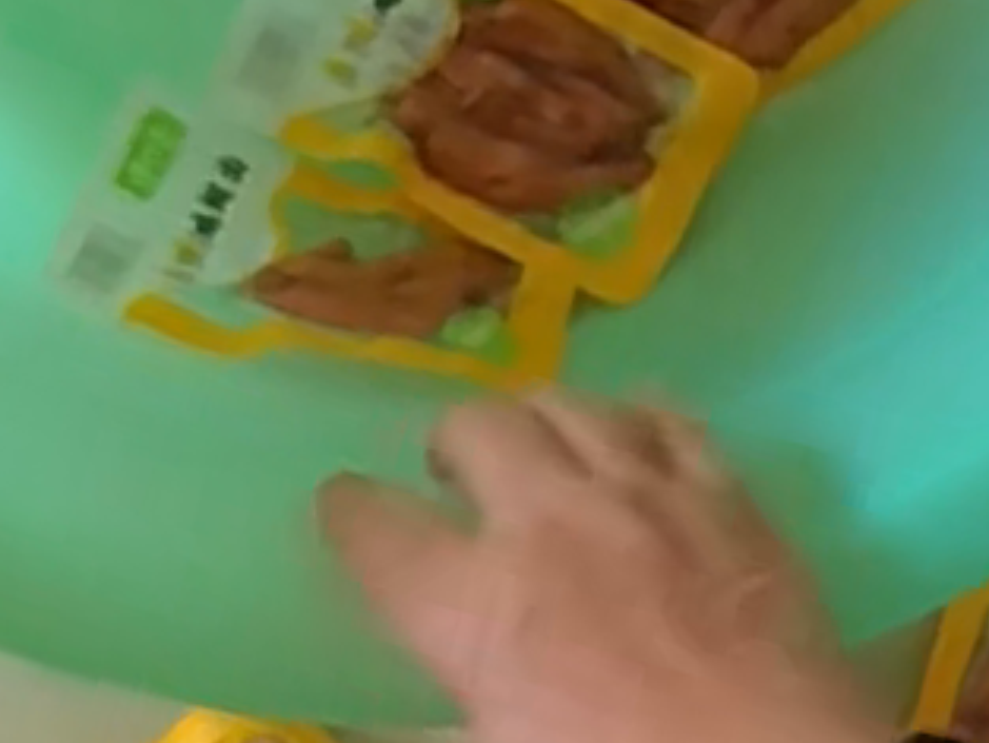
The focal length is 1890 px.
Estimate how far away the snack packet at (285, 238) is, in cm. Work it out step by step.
Edge pixels: (89, 182), (546, 377)
Physical span ≈ 13.7 cm
Span in the image = sqrt((546 - 89)^2 + (377 - 182)^2) = 497 px
Depth = focal length * physical span / span in the image = 1890 * 13.7 / 497 = 52.1 cm
